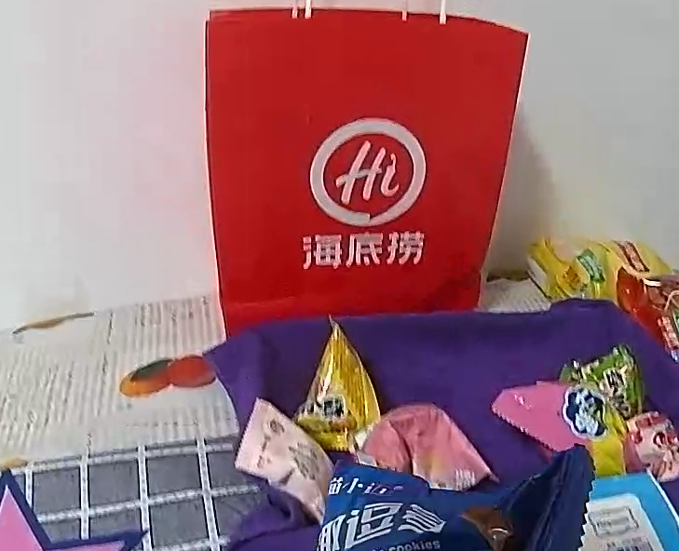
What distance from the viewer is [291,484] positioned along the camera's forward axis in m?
0.301

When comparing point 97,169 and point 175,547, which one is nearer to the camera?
point 175,547

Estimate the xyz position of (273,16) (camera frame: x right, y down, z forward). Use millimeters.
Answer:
(-47, -173, 349)

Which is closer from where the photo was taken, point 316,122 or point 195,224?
point 316,122

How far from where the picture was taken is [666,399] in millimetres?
394

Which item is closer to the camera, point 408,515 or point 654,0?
point 408,515

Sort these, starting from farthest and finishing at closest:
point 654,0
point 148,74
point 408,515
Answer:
point 654,0, point 148,74, point 408,515

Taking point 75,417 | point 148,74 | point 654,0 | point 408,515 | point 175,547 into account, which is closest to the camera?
point 408,515

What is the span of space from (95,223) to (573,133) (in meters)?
0.490

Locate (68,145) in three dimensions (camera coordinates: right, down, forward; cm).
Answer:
(-24.0, -12.8, 46.4)

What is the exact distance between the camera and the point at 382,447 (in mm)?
312

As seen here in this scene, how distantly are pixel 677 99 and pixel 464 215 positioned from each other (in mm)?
369

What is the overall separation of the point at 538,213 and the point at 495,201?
19.5 cm

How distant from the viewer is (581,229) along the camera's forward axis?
0.642 meters

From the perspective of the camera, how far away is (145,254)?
0.529 meters

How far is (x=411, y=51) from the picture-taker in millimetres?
374

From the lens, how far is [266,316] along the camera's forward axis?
460mm

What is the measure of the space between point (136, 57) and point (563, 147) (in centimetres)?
43.6

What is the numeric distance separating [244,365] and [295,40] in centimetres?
22.9

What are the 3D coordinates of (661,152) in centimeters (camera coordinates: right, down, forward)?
(37.9, -17.3, 61.5)

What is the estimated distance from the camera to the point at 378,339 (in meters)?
0.454

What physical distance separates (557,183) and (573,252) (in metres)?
0.095

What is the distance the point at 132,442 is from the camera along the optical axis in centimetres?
37.8
